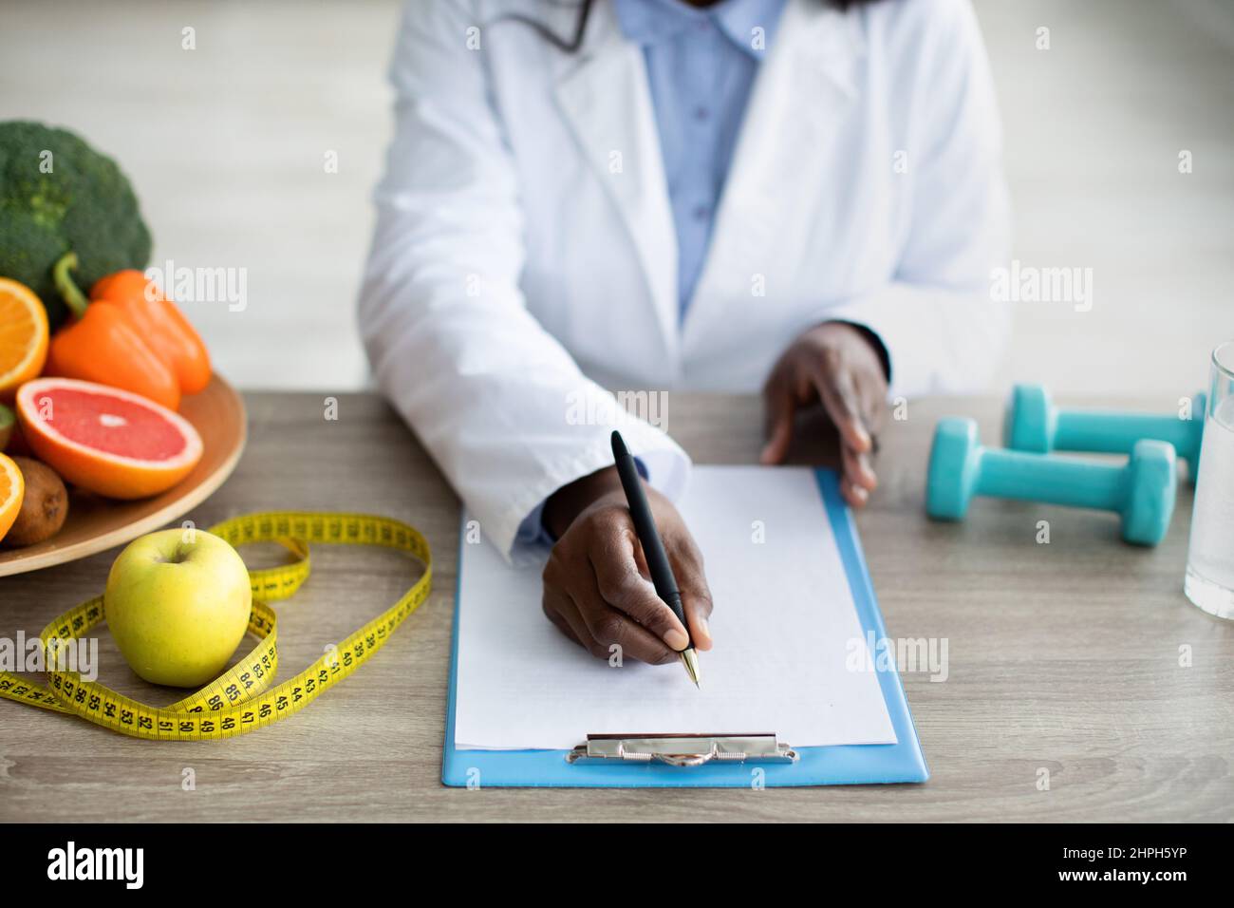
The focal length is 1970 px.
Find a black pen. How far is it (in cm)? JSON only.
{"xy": [653, 546], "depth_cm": 101.1}
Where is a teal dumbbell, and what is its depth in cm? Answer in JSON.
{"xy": [1052, 481], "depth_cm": 114.4}
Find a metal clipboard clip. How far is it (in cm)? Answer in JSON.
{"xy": [683, 750], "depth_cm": 94.4}
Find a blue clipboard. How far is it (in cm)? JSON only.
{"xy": [716, 773], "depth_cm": 94.0}
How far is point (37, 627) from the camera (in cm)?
103.2
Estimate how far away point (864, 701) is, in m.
0.988
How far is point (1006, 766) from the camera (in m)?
0.947
